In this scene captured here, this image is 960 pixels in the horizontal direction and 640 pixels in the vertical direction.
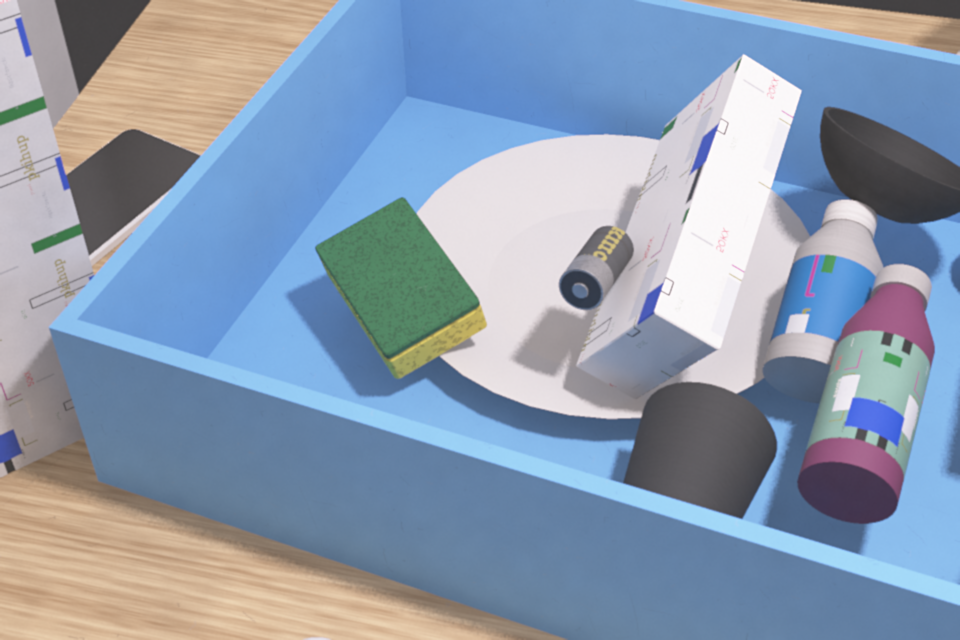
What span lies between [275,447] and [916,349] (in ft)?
1.069

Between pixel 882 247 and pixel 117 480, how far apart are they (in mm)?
494

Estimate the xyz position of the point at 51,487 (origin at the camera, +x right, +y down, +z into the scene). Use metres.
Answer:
(-0.238, 0.093, 0.798)

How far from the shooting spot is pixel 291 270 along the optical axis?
0.918m

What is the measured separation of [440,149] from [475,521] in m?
0.387

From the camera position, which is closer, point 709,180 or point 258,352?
point 709,180

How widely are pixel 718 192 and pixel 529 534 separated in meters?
0.220

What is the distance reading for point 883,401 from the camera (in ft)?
2.305

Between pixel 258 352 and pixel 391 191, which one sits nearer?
pixel 258 352

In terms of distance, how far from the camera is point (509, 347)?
33.64 inches

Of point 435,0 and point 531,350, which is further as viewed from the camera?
point 435,0

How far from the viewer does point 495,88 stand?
101.4cm

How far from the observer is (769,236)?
0.906 meters

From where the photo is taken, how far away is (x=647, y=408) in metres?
0.755

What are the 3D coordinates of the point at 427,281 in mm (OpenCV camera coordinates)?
(-30, -22, 822)

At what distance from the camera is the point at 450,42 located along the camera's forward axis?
1.002 m

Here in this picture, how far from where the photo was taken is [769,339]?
0.840 metres
